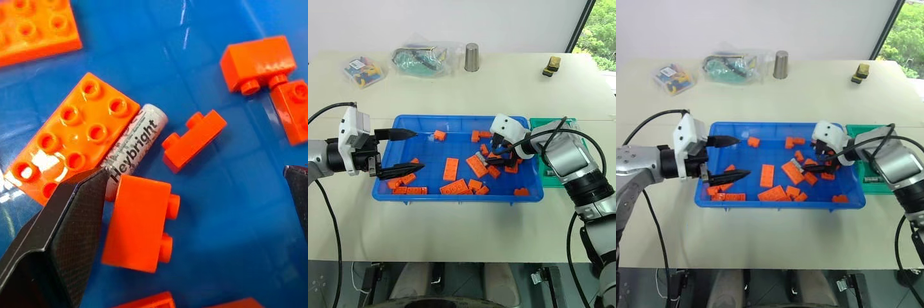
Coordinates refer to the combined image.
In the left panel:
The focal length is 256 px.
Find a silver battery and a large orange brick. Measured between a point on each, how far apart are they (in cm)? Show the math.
Silver battery: pixel (134, 143), depth ≈ 10.7 cm
Large orange brick: pixel (73, 139), depth ≈ 10.6 cm
Difference across the image ≈ 2.6 cm
Depth difference = 10.7 − 10.6 = 0.1 cm
Straight-line distance = √(difference across the image² + depth difference²) = √(2.6² + 0.1²) = 2.6 cm
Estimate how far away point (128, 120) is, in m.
0.11
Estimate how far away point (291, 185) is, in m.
0.10
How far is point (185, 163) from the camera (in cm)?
10.8
